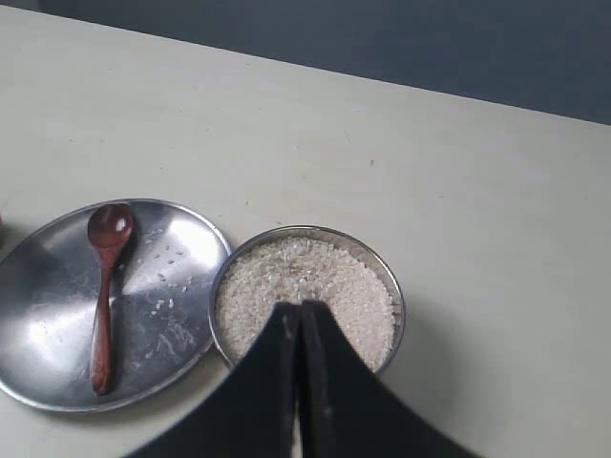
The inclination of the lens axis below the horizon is 49 deg.
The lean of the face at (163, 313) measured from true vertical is 87 deg.
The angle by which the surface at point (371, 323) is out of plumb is 78 deg.
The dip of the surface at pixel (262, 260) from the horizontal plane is 15 deg.
